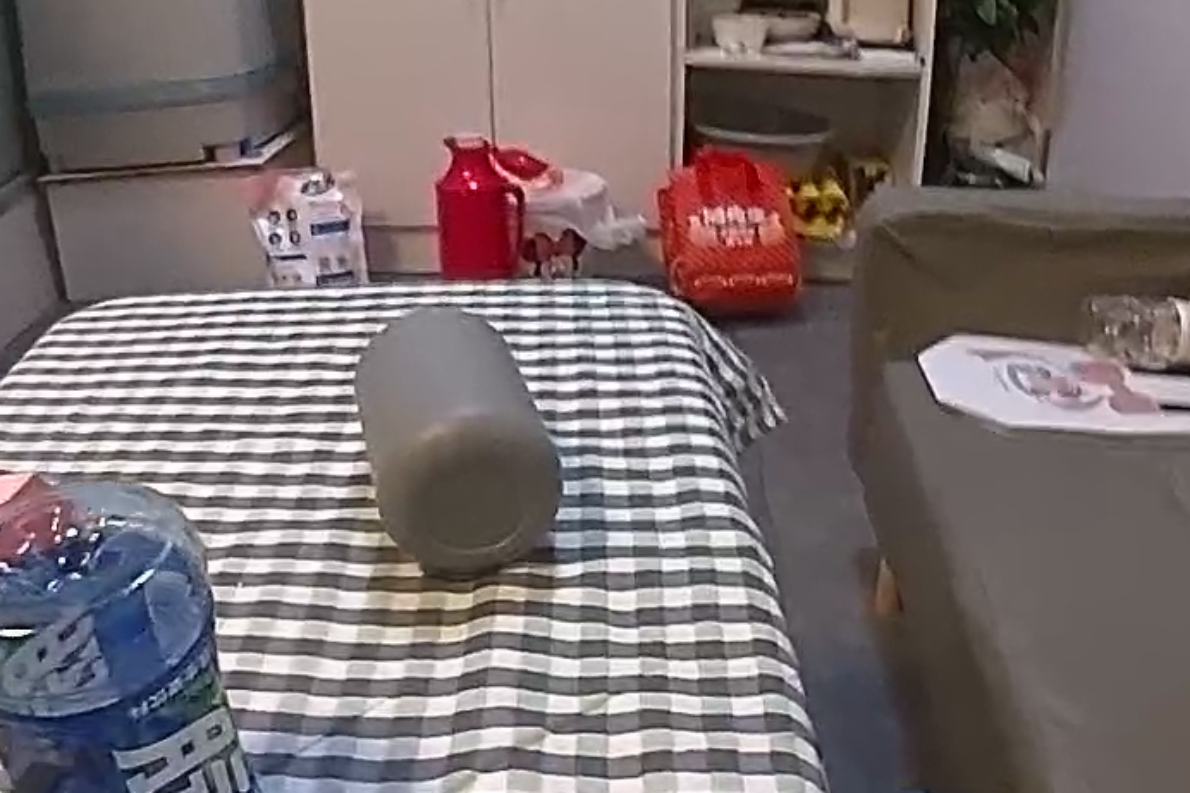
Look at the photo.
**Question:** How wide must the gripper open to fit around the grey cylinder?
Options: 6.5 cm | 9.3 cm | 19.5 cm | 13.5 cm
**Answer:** 6.5 cm

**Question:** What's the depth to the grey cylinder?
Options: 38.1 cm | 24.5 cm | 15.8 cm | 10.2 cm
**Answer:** 38.1 cm

